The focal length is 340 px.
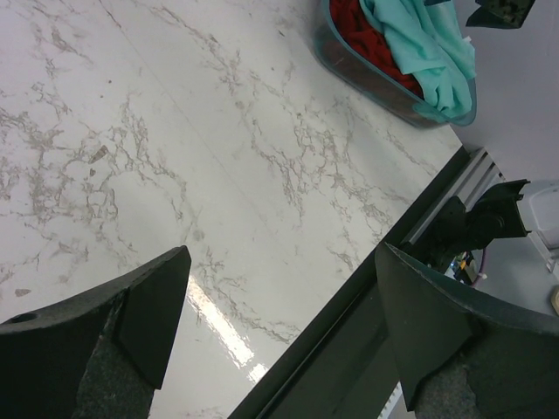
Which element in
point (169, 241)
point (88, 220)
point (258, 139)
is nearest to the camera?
point (88, 220)

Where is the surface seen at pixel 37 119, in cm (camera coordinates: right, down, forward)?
(-24.7, -9.2, 33.9)

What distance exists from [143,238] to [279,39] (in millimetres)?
385

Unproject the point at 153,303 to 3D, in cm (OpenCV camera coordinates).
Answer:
(-4.2, 3.0, 10.9)

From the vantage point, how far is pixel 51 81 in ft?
1.17

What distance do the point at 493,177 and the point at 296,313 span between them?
59.6cm

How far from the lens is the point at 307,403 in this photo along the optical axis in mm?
388

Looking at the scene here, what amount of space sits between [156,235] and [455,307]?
1.091ft

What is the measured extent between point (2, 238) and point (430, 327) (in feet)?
1.16

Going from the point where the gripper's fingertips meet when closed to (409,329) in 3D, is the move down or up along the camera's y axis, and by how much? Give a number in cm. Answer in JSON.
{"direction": "down", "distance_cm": 2.0}

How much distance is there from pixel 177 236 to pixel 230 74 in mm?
245

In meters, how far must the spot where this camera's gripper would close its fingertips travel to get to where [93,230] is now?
0.26

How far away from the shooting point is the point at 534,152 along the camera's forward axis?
0.71 metres

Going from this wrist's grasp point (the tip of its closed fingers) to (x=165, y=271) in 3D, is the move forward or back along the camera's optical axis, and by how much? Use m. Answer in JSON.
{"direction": "back", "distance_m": 0.030}

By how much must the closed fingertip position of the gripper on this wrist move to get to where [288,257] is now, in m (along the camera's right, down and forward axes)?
(0.007, 0.040, 0.288)

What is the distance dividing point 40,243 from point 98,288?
27.3 centimetres

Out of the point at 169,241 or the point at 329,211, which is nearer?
the point at 169,241

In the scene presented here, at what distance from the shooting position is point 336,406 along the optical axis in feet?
1.32

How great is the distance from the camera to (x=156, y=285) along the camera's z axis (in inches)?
4.42

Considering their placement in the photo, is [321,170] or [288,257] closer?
[288,257]

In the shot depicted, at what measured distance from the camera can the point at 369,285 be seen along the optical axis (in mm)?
490

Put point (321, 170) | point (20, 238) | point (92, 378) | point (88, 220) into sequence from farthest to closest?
point (321, 170) → point (88, 220) → point (20, 238) → point (92, 378)

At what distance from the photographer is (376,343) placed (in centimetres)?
45.9

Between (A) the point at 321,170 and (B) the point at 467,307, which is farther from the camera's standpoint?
(A) the point at 321,170

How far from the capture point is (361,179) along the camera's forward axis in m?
0.54

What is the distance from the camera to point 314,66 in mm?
567

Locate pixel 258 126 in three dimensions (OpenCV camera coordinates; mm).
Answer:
(-36, -117, 473)
